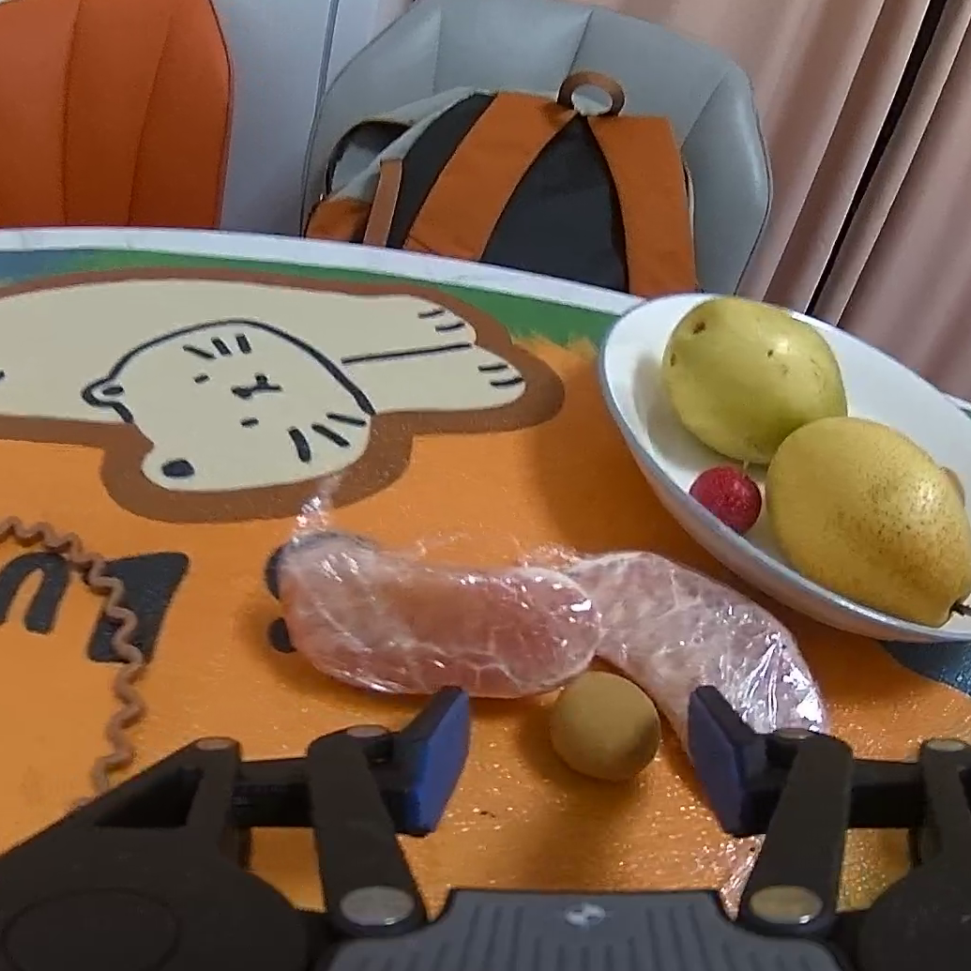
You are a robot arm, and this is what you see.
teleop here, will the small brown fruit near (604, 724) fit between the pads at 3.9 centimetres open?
Yes
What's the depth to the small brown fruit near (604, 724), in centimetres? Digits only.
16.4
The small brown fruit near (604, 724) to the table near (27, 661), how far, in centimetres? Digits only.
15.9
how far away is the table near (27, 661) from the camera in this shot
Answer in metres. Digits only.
0.144
